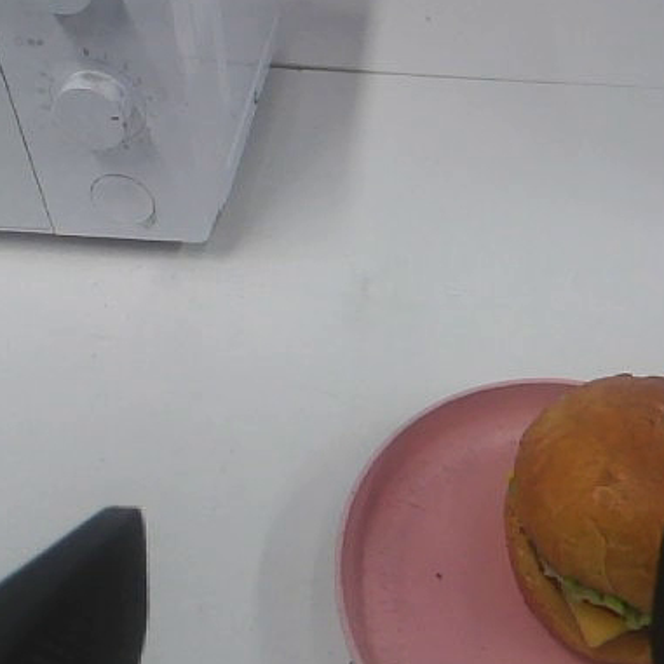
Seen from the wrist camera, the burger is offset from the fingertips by 0.084 meters right.
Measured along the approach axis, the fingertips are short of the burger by 0.158 meters.
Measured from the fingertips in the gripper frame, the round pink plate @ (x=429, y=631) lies 0.011 meters right, 0.167 meters down and 0.196 meters forward.
